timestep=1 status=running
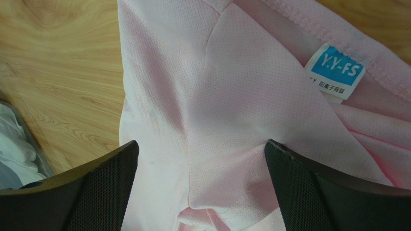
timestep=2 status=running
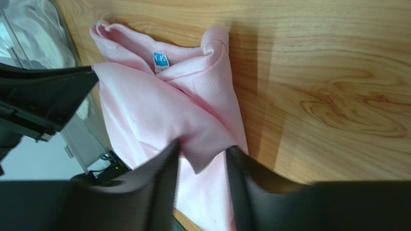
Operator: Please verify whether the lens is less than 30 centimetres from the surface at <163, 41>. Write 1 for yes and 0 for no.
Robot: 1
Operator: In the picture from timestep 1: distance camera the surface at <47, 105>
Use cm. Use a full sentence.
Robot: Looking through the camera, the surface at <47, 105> is about 32.3 centimetres away.
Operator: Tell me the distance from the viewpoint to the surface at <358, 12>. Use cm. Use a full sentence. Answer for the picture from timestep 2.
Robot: The photo places the surface at <358, 12> at a depth of 8.6 centimetres.
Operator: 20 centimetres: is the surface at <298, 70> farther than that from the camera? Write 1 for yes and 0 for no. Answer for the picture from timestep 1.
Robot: 0
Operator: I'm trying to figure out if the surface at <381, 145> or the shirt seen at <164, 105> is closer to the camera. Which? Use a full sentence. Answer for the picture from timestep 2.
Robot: Of the surface at <381, 145> and the shirt seen at <164, 105>, the lower depth value goes to the surface at <381, 145>.
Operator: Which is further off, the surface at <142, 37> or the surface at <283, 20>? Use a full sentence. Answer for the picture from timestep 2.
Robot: Checking the surface at <142, 37> against the surface at <283, 20>, the farther from the camera turns out to be the surface at <142, 37>.
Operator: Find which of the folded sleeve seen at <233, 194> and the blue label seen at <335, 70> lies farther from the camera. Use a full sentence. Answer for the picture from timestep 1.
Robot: Between the blue label seen at <335, 70> and the folded sleeve seen at <233, 194>, the one that lies farther from the camera is the folded sleeve.
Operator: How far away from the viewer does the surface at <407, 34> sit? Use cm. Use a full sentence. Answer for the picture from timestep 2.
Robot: The z-distance from the camera to the surface at <407, 34> is 7.8 centimetres.
